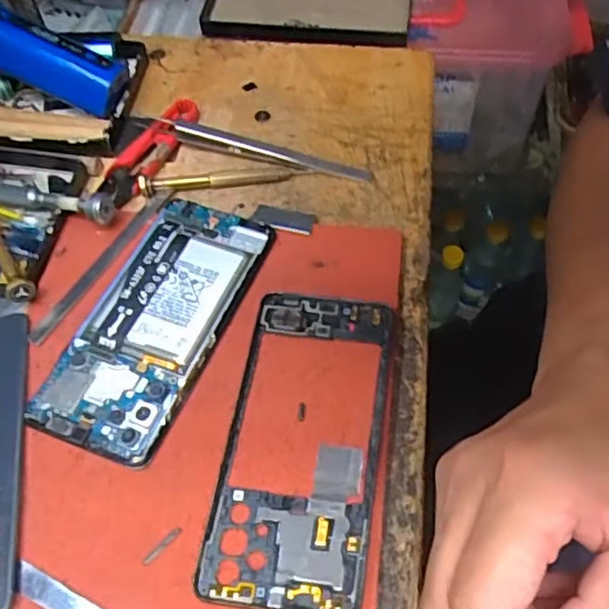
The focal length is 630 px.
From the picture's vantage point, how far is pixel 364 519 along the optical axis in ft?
0.928

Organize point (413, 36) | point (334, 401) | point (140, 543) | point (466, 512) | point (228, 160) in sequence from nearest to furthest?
point (466, 512), point (140, 543), point (334, 401), point (228, 160), point (413, 36)

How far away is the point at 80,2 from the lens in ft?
2.213

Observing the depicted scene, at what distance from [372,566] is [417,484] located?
0.144ft

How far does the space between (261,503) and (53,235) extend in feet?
0.664

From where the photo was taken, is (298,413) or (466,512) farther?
(298,413)

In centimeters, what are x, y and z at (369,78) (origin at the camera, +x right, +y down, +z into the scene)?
(4.7, -16.1, 44.8)

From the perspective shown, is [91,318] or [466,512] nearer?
[466,512]

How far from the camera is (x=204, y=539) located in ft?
0.927

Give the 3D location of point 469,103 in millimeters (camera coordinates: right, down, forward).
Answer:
(146, -177, 549)

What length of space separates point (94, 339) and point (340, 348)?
12.9 centimetres

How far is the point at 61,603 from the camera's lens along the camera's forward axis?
0.273 meters

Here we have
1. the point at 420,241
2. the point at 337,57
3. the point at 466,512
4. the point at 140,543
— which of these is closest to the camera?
the point at 466,512

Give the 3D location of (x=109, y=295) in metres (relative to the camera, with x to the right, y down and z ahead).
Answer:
(-0.105, -0.005, 0.347)

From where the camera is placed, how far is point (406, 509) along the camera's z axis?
29.0cm

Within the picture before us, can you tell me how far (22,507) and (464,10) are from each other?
0.491 metres

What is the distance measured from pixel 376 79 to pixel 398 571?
1.075 feet

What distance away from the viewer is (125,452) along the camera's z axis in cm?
30.1

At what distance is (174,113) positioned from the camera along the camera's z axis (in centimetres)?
43.0

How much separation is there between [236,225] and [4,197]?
0.140 meters

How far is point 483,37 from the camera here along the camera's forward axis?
50.8cm

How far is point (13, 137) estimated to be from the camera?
0.414m

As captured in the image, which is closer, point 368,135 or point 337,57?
point 368,135
